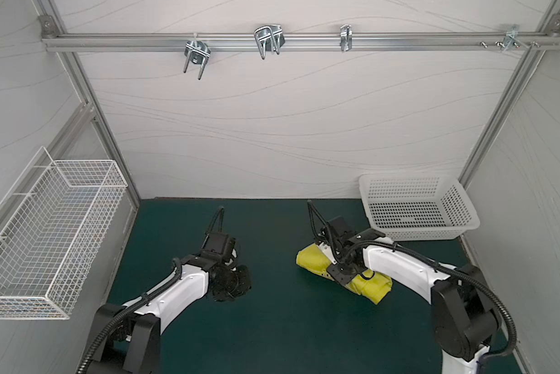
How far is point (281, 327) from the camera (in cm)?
93.0
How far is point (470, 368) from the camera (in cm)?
55.9
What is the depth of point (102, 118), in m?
0.980
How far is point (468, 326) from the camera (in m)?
0.512
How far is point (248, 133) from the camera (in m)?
1.079
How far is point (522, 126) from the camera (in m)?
0.922
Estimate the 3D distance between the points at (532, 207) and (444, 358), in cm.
54.7
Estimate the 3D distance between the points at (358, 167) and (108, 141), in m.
0.824
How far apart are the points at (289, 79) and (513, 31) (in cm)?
54.1
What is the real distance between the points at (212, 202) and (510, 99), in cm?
100.6
